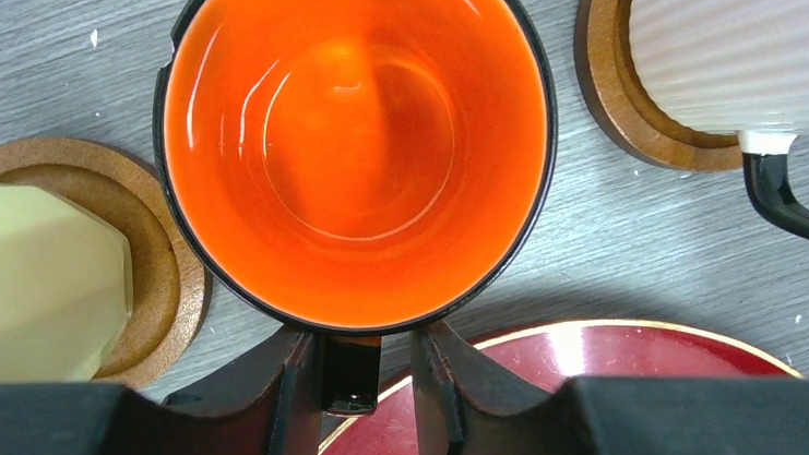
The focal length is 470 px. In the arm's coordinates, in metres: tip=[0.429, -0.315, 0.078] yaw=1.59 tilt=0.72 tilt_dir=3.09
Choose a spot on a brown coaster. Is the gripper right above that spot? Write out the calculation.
Brown coaster: at (78, 169)
Going straight down, the gripper lands at: (367, 311)
Gap right in the picture ≈ -0.110 m
Gap up in the picture ≈ 0.045 m
Picture right, in the arm's axes = (cos(yaw), sin(yaw)) = (cos(1.59), sin(1.59)) = (-0.019, 1.000)
Picture up, in the arm's axes = (-sin(yaw), cos(yaw)) = (-1.000, -0.019)
Move = gap right * picture right + gap up * picture up = -0.110 * (-0.019, 1.000) + 0.045 * (-1.000, -0.019) = (-0.043, -0.111) m
Goal = tip + move = (0.429, -0.315) + (-0.043, -0.111) = (0.386, -0.426) m
Length of the move = sqrt((-0.043)^2 + (-0.111)^2) = 0.119 m
Lined up (within 0.02 m)? 0.119 >= 0.02, so no
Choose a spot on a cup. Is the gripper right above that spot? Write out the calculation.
Cup: at (354, 105)
Going straight down, the gripper lands at: (367, 311)
Gap right in the picture ≈ -0.005 m
Gap up in the picture ≈ 0.062 m
Picture right, in the arm's axes = (cos(yaw), sin(yaw)) = (cos(1.59), sin(1.59)) = (-0.019, 1.000)
Picture up, in the arm's axes = (-sin(yaw), cos(yaw)) = (-1.000, -0.019)
Move = gap right * picture right + gap up * picture up = -0.005 * (-0.019, 1.000) + 0.062 * (-1.000, -0.019) = (-0.062, -0.006) m
Goal = tip + move = (0.429, -0.315) + (-0.062, -0.006) = (0.367, -0.321) m
Length of the move = sqrt((-0.062)^2 + (-0.006)^2) = 0.062 m
Lined up (within 0.02 m)? 0.062 >= 0.02, so no
